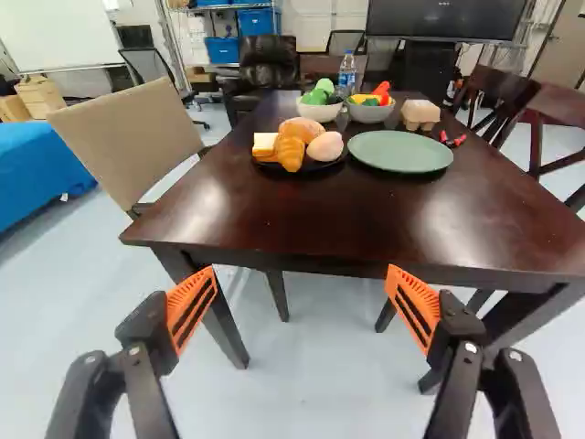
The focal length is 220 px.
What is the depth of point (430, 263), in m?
0.308
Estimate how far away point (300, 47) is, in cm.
324.8
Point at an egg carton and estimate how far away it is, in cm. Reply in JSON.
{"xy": [420, 115], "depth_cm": 68.0}
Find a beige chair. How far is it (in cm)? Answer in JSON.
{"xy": [128, 137], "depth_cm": 60.1}
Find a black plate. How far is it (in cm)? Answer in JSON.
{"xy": [317, 167], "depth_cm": 49.3}
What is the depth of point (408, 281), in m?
0.153
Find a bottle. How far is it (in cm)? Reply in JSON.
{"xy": [347, 74], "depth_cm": 79.9}
